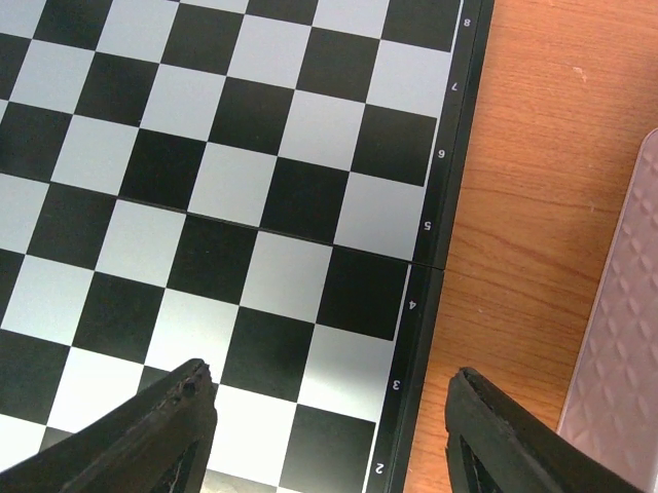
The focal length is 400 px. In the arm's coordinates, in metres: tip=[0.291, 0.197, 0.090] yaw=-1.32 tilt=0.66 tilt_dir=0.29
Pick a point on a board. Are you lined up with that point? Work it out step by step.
Board: pixel (231, 172)
Where the gripper would land if lowered straight down: (340, 355)
Error right in the image ≈ -0.046 m
Error up in the image ≈ 0.076 m
Image right, in the arm's axes = (cos(yaw), sin(yaw)) = (cos(-1.32), sin(-1.32)) = (0.248, -0.969)
Image up, in the arm's axes = (-sin(yaw), cos(yaw)) = (0.969, 0.248)
Move = error right × image right + error up × image up = -0.046 × (0.248, -0.969) + 0.076 × (0.969, 0.248) = (0.062, 0.063) m
New position = tip + move = (0.291, 0.197) + (0.062, 0.063) = (0.353, 0.260) m
Distance to move = √(0.062² + 0.063²) = 0.088 m
Lined up (within 0.02 m)? 0.088 ≥ 0.02, so no
